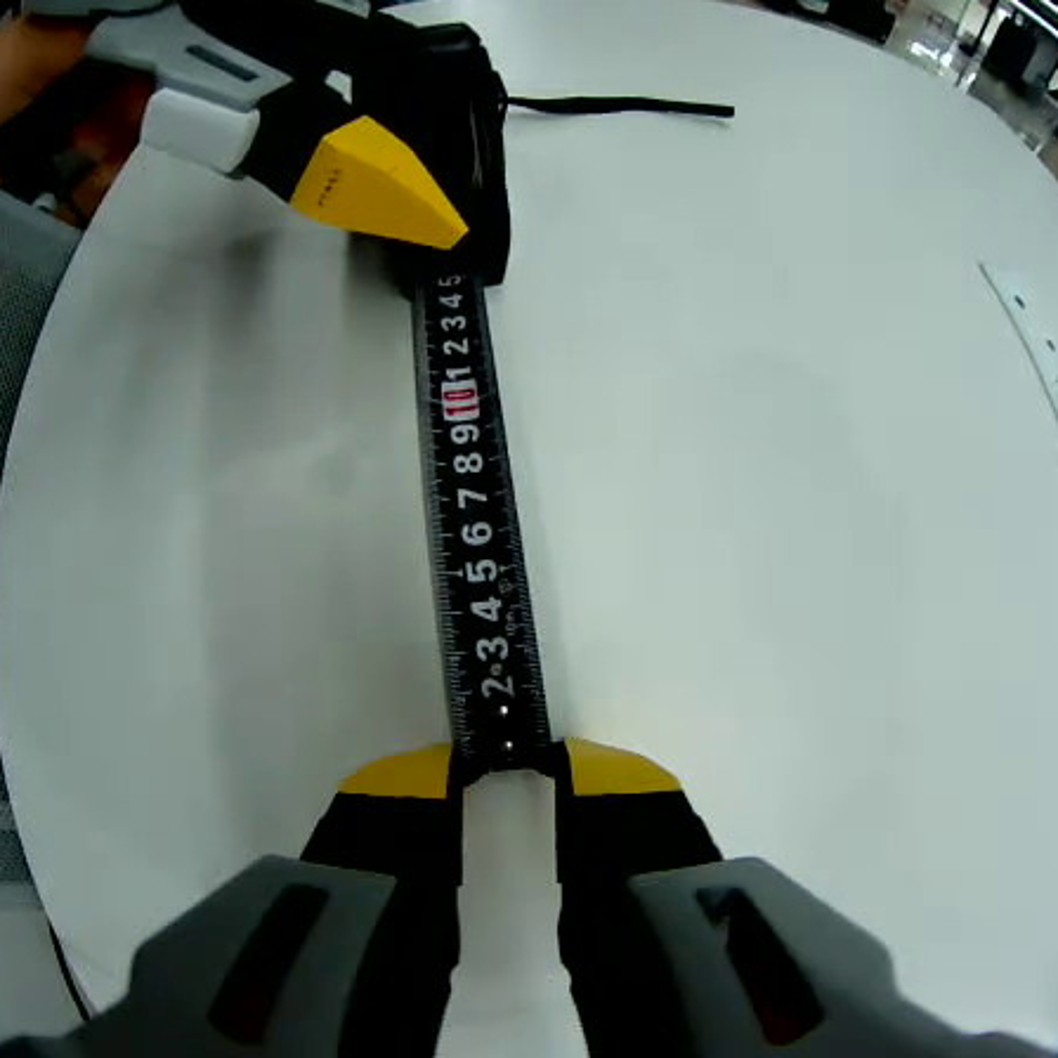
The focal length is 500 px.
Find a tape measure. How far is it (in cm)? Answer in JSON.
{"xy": [490, 645], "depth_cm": 11.6}
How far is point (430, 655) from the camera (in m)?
0.132
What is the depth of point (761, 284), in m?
0.159
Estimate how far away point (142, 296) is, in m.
0.185
